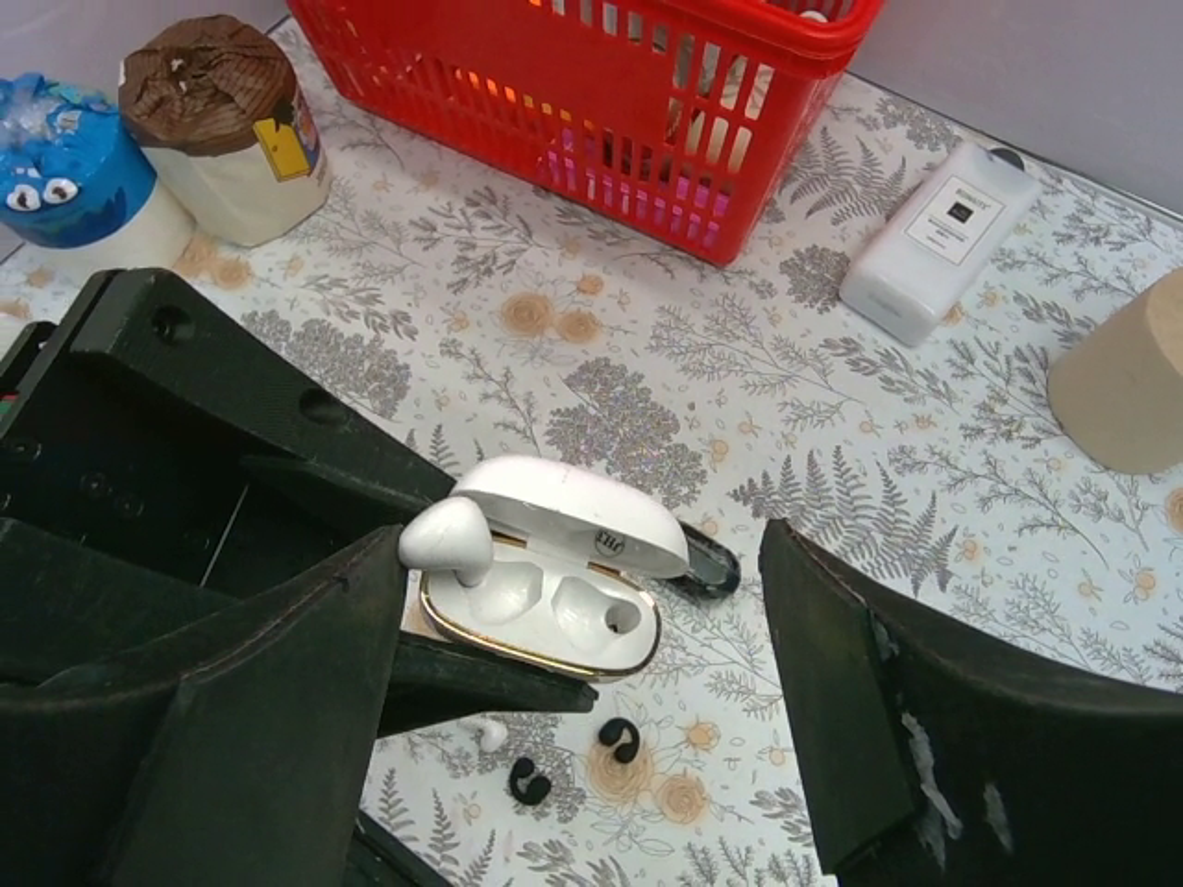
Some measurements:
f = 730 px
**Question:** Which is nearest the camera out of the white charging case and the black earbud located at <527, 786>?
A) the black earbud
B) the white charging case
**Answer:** B

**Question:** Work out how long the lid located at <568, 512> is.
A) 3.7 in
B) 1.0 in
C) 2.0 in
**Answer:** C

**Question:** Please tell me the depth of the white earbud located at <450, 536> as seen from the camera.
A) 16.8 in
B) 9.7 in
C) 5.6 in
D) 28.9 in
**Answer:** C

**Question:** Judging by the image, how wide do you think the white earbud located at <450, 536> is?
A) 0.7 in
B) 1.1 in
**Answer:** A

